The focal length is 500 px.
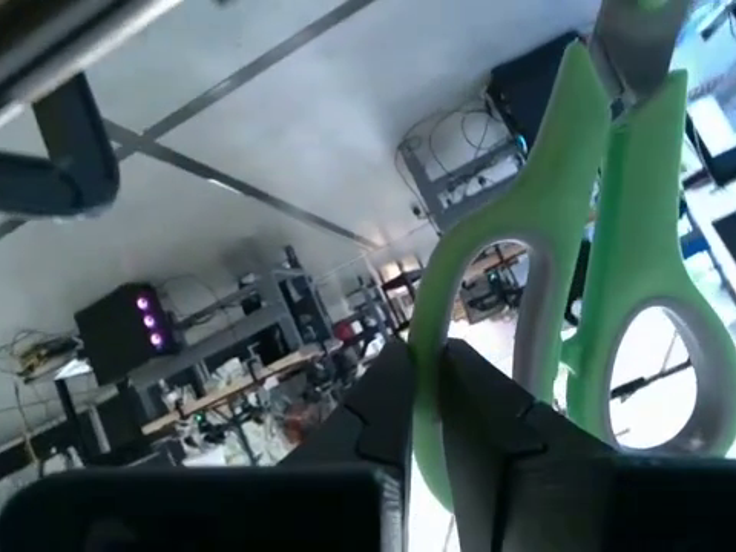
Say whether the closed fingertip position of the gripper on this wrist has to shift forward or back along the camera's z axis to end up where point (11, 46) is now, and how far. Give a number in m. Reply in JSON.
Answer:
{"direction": "forward", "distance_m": 0.099}

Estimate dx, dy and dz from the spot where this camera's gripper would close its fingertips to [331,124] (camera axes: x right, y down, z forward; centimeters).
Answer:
(-11.3, -44.5, 130.9)

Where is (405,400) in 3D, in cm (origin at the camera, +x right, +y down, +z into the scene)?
(0.6, 1.9, 7.6)

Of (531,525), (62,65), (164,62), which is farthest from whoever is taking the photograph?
(164,62)

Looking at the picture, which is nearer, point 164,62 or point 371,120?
point 164,62

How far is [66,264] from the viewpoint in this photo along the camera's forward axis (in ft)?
4.777

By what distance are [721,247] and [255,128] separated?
2160mm

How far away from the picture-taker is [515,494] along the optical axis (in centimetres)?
6.5

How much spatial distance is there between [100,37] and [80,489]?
24.4 cm

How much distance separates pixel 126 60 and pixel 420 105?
0.874m

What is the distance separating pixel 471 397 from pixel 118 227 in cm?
150.6

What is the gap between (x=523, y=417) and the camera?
0.071 metres

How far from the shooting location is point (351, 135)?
151.5cm

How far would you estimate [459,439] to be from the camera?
89mm

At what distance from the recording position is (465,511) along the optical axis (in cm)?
8.6

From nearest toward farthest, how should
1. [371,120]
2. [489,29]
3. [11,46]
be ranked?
[11,46], [489,29], [371,120]

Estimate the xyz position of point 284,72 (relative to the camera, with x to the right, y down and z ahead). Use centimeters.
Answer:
(-18.7, -45.9, 113.4)

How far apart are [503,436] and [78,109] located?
28.2cm

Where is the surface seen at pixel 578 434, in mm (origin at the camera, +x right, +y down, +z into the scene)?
(28, 21, 66)

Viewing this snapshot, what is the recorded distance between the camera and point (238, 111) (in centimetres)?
118.5

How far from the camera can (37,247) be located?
131.8 centimetres

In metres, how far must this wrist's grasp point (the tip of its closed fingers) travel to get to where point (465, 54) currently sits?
1.459

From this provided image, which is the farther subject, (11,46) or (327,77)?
(327,77)

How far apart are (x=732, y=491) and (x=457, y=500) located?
0.061 metres

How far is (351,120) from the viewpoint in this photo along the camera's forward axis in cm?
143.7

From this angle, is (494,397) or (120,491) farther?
(494,397)

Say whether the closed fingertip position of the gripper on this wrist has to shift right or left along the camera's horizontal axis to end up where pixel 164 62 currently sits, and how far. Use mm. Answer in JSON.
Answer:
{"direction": "left", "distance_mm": 395}
